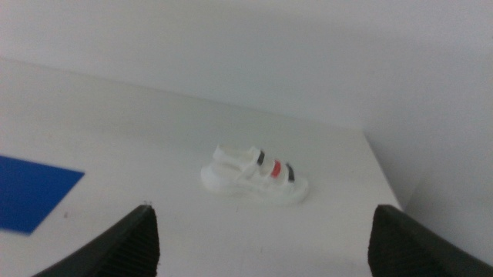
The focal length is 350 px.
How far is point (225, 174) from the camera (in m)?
0.412
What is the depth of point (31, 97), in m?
0.522
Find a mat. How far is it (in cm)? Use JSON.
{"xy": [31, 191], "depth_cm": 34.9}
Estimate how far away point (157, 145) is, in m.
0.469
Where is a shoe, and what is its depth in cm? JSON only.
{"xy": [254, 177], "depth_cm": 40.9}
